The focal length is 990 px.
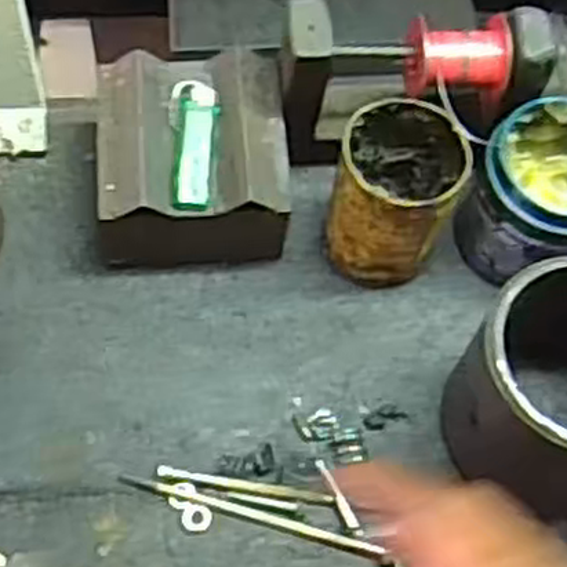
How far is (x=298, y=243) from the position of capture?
27.54 inches

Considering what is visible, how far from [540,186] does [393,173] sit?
0.314 feet

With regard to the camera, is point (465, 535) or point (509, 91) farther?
point (509, 91)

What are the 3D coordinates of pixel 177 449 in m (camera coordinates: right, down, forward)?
(-0.067, 0.103, 0.620)

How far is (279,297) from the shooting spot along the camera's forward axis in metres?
0.68

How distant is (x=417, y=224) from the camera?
0.61 meters

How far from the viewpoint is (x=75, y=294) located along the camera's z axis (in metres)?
0.66

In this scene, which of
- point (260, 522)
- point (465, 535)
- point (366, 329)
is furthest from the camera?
point (366, 329)

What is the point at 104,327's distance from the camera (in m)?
0.65

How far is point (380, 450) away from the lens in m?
0.64

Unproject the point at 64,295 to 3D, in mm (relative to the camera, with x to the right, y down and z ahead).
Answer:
(-148, 8, 660)

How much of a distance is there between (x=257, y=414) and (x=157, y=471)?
0.07m

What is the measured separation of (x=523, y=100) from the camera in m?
0.62

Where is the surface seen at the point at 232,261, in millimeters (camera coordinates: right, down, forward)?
(-36, -15, 688)

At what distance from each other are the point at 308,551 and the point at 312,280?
0.18 meters

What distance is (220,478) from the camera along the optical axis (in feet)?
2.02

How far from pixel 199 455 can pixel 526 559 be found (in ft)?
0.94

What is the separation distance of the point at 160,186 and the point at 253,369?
0.14 m

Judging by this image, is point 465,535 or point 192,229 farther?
point 192,229

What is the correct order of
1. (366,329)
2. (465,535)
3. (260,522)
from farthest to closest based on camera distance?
(366,329) → (260,522) → (465,535)

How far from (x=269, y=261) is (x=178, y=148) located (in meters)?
0.11

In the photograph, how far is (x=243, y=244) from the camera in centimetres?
67.8
